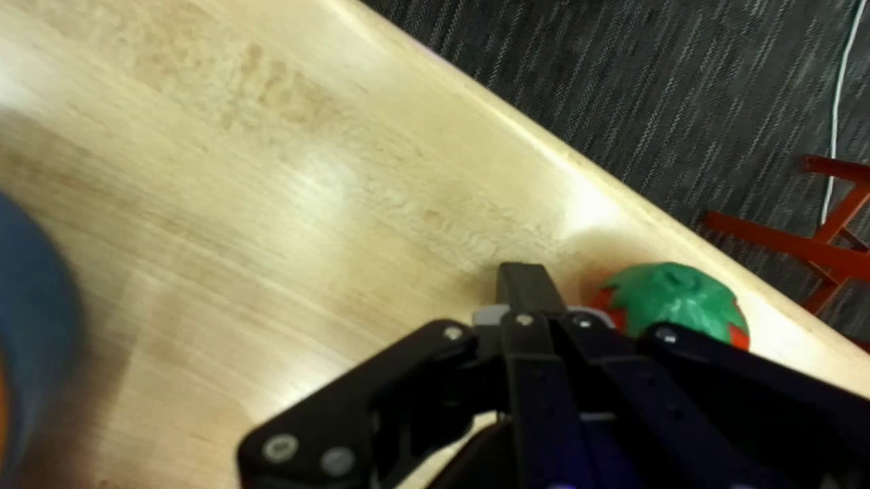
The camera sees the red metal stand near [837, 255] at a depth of 92.6 centimeters.
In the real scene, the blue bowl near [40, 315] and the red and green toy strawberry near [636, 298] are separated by 16.9 centimeters, point to point.
